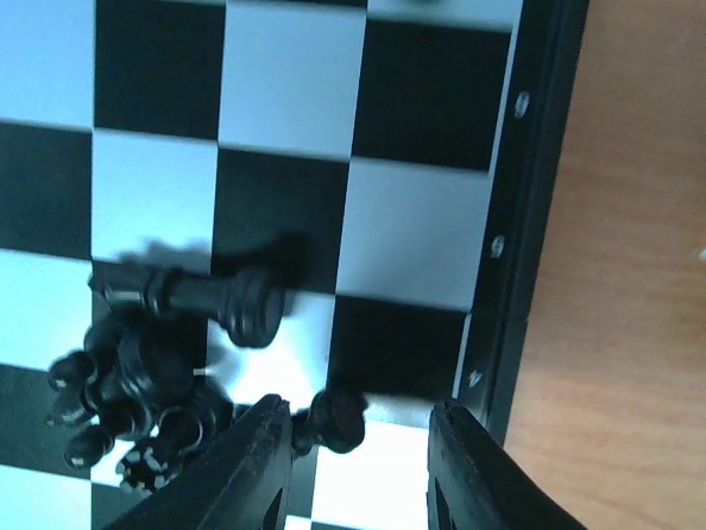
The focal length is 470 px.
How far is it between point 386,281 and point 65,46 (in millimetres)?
94

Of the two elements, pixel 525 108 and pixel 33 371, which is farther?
pixel 33 371

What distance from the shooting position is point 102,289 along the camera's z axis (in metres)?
0.108

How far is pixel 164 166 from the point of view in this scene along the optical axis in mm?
112

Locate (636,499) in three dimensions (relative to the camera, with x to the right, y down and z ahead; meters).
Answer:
(0.081, 0.067, 0.132)

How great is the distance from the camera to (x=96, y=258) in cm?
11.8

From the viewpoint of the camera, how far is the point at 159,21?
0.105 metres

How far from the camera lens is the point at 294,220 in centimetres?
11.1

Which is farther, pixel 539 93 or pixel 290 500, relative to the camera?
pixel 290 500

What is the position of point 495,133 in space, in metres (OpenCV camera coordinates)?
(0.032, -0.029, 0.102)

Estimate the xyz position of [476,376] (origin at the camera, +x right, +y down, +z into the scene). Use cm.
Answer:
(3.0, 2.7, 11.4)

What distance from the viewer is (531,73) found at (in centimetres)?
9.9

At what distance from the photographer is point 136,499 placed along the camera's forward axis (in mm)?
131

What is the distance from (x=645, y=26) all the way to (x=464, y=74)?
0.161 ft

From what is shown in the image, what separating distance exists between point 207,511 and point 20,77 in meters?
0.113

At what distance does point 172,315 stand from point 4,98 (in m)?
0.069

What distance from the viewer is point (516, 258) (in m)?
0.107

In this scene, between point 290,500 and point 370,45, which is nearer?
point 370,45

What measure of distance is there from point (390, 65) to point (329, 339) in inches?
2.57

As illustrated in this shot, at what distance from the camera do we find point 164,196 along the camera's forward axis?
113mm

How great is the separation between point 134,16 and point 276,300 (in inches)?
2.87
